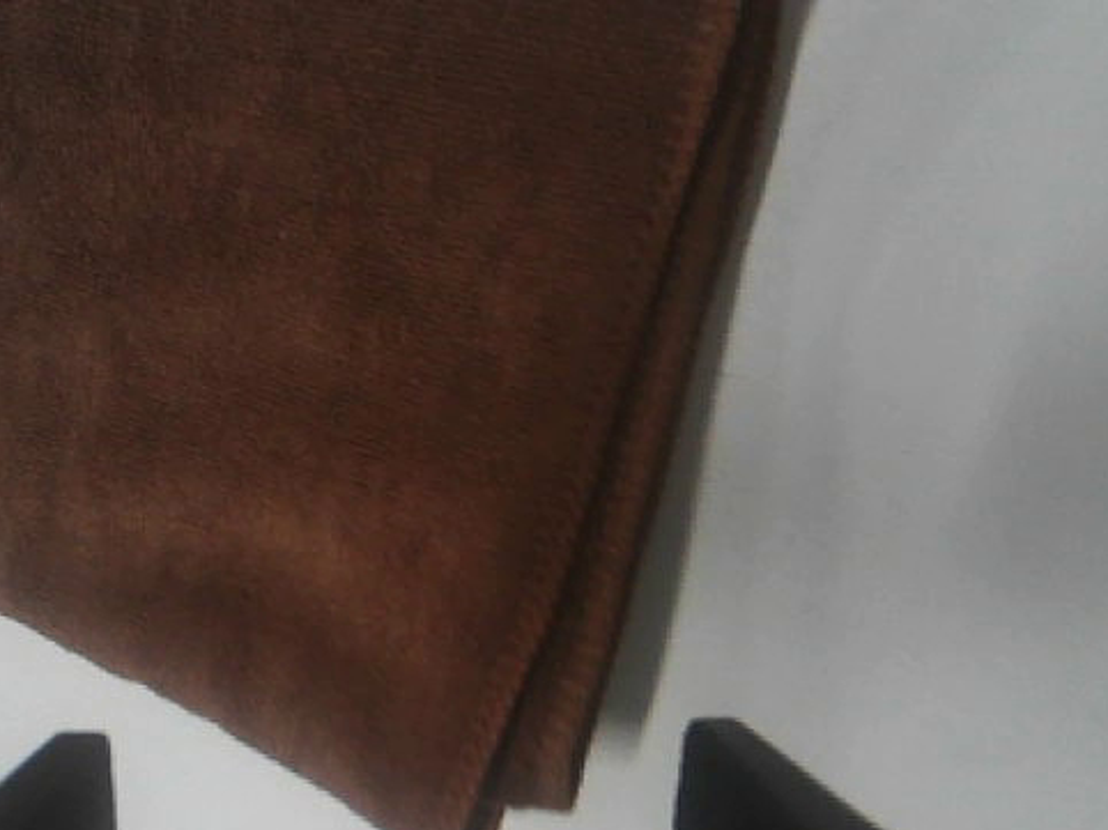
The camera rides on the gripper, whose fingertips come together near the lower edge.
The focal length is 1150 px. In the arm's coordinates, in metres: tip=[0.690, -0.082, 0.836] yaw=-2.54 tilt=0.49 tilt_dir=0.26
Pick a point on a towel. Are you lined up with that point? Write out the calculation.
Towel: pixel (265, 323)
Where the gripper would land: (595, 612)
Gap right in the image ≈ -0.065 m
Gap up in the image ≈ 0.046 m
Image right, in the arm's axes = (cos(yaw), sin(yaw)) = (cos(-2.54), sin(-2.54)) = (-0.824, -0.566)
Image up, in the arm's axes = (-sin(yaw), cos(yaw)) = (0.566, -0.824)
Move = gap right × image right + gap up × image up = -0.065 × (-0.824, -0.566) + 0.046 × (0.566, -0.824) = (0.080, -0.001) m
Target = tip + move = (0.690, -0.082) + (0.080, -0.001) = (0.770, -0.083) m
Distance to move = √(0.080² + (-0.001)²) = 0.080 m
Lined up (within 0.02 m)? 0.080 ≥ 0.02, so no
